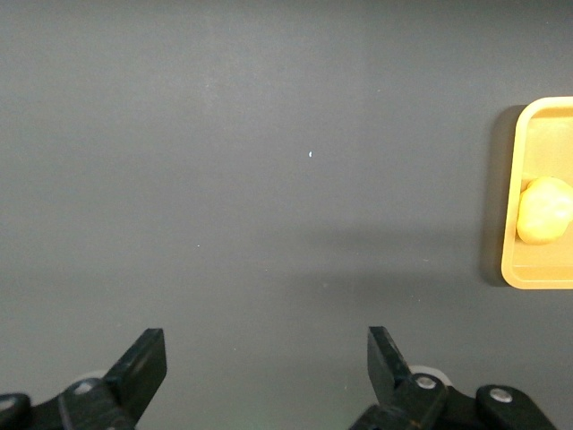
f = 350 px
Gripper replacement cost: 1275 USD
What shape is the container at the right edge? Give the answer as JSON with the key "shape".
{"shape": "rectangular with rounded corners"}
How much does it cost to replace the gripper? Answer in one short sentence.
Replacing the gripper costs 1275 USD.
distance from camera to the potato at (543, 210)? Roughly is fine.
46 centimetres
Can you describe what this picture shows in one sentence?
Two black gripper fingers reach in from the bottom edge over a plain grey surface, with a yellow tray holding a rounded yellow lump partly visible at the right.
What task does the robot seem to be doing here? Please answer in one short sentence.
It seems to be picking up or placing a rounded item in a tray.
